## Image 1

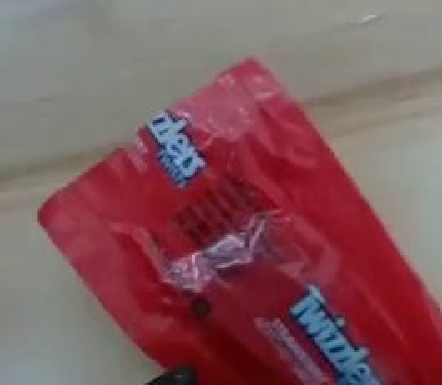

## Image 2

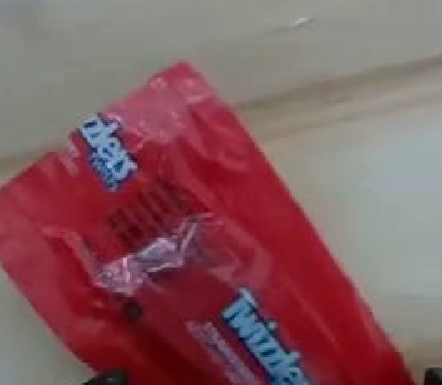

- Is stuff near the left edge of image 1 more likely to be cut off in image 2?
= yes
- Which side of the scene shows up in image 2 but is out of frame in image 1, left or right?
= right
